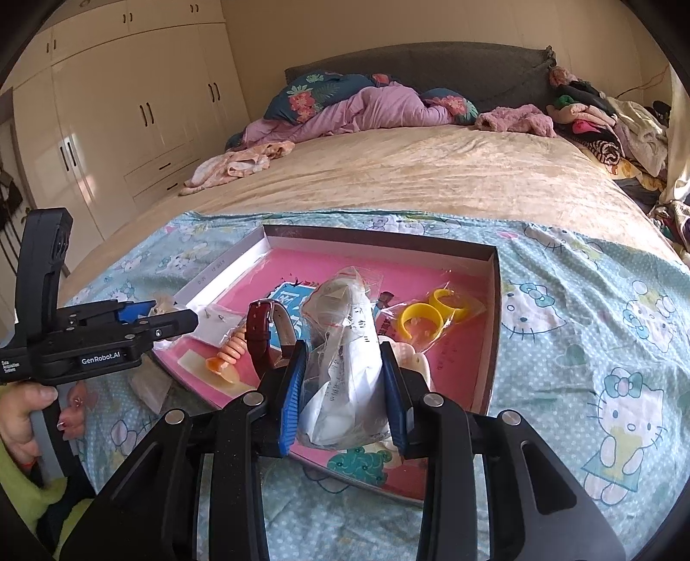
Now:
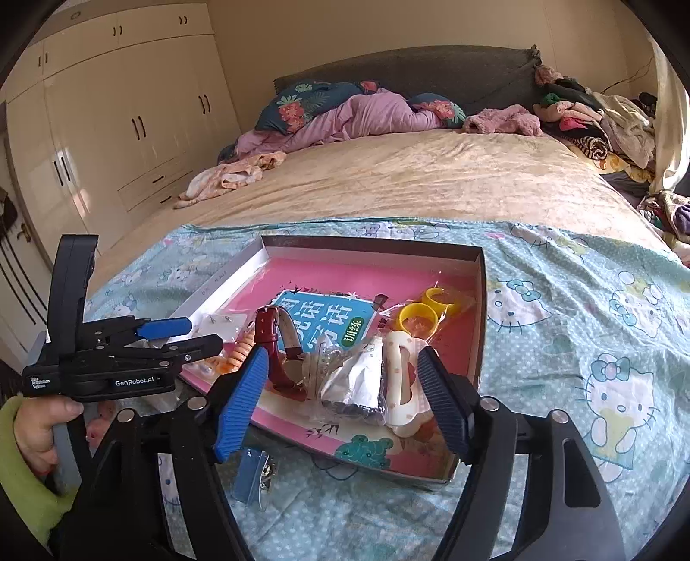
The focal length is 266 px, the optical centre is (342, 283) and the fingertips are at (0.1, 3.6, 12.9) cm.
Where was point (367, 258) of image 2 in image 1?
[373, 252]
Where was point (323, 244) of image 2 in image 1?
[327, 235]
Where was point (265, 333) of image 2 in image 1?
[257, 330]
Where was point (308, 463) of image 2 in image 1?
[298, 473]
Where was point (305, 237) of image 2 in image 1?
[309, 228]
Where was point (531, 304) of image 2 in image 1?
[545, 310]
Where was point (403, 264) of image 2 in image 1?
[411, 260]
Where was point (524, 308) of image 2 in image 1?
[537, 314]
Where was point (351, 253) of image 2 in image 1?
[356, 247]
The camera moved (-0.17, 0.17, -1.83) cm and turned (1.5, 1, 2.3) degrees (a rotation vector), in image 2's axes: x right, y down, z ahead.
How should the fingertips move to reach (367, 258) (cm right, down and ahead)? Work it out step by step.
In image 1: (373, 252)
Lens distortion: small
Without the rotation = (373, 252) rotated by (-1.5, -1, -2.3) degrees = (367, 258)
Parallax in x = 367 - 367 = 0 px, too small to triangulate
Estimated depth ≈ 31.6 cm
Right of the camera = (x - centre x) · depth / focal length = (367 - 342) · 31.6 / 266 = 3.0 cm
Down from the camera = (y - centre y) · depth / focal length = (258 - 283) · 31.6 / 266 = -3.0 cm
From the fingertips = (right, down, depth) - fingertips = (3.0, -3.0, 31.6) - (0.1, 3.6, 12.9) = (2.9, -6.6, 18.7) cm
Would the fingertips close on that exact spot? no
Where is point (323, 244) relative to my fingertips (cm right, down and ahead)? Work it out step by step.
In image 1: (327, 235)
Lens distortion: small
Without the rotation = (327, 235) rotated by (-1.5, -1, -2.3) degrees = (321, 243)
Parallax in x = 321 - 323 = -2 px, too small to triangulate
Estimated depth ≈ 33.7 cm
Right of the camera = (x - centre x) · depth / focal length = (323 - 342) · 33.7 / 266 = -2.4 cm
Down from the camera = (y - centre y) · depth / focal length = (244 - 283) · 33.7 / 266 = -4.9 cm
From the fingertips = (right, down, depth) - fingertips = (-2.4, -4.9, 33.7) - (0.1, 3.6, 12.9) = (-2.5, -8.5, 20.8) cm
Would the fingertips close on that exact spot? no
